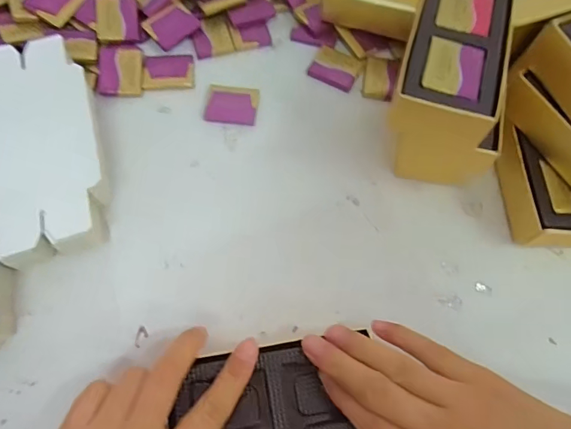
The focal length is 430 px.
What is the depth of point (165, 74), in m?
0.344
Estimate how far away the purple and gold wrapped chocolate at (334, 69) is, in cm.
35.2
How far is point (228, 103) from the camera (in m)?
0.334
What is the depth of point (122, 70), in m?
0.335
